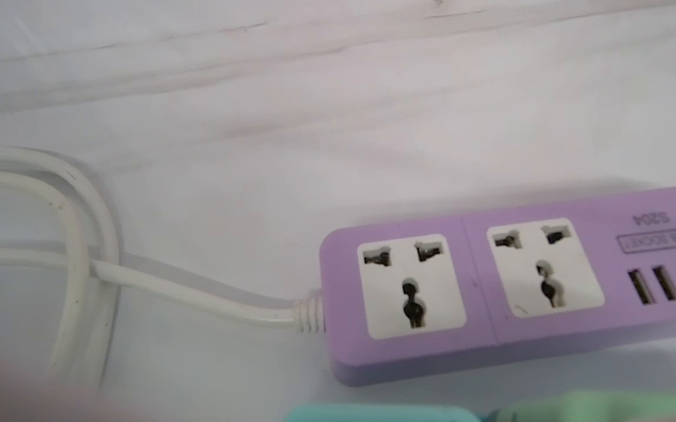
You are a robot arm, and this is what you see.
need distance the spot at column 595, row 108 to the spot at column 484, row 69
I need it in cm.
distance from the spot at column 595, row 108 to the spot at column 484, row 69 is roughly 6.4 cm
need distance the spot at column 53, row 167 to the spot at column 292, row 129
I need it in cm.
distance from the spot at column 53, row 167 to the spot at column 292, row 129 is roughly 11.5 cm
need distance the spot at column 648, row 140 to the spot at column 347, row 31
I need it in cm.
distance from the spot at column 648, row 140 to the spot at column 347, row 31 is roughly 18.0 cm
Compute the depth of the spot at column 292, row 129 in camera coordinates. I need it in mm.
The depth of the spot at column 292, row 129 is 213 mm.
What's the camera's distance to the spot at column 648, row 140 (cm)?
From the lens, the spot at column 648, row 140 is about 19.8 cm away.
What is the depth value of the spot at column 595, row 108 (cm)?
The spot at column 595, row 108 has a depth from the camera of 21.2 cm.
